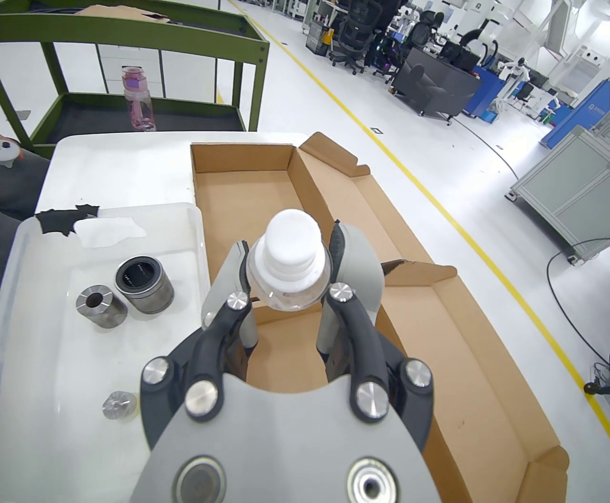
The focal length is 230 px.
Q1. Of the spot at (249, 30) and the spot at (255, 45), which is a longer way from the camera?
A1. The spot at (249, 30).

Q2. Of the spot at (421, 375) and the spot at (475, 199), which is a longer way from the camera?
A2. The spot at (475, 199).

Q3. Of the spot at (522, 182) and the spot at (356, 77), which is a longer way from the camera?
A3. The spot at (356, 77).

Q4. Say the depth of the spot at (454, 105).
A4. 3.19 metres.

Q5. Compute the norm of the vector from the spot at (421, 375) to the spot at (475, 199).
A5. 2.62 metres.

